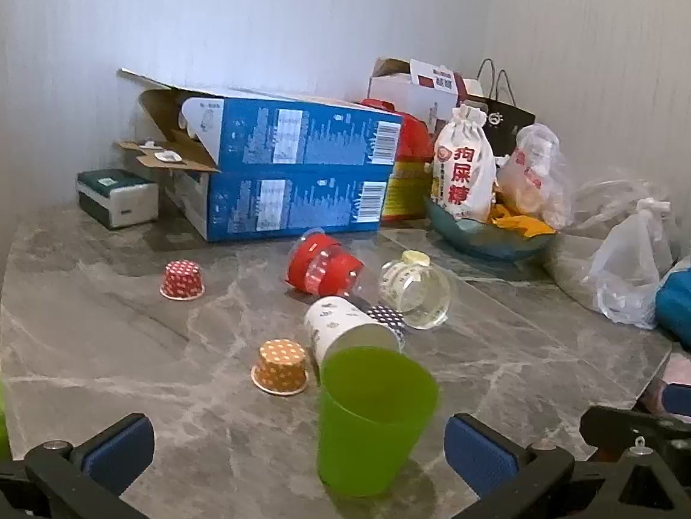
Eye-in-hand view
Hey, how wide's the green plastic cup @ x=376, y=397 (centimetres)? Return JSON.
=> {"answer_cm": 6.3}
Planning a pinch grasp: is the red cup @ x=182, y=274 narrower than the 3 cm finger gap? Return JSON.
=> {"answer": false}
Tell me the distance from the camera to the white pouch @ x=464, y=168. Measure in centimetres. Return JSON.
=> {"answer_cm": 64.6}
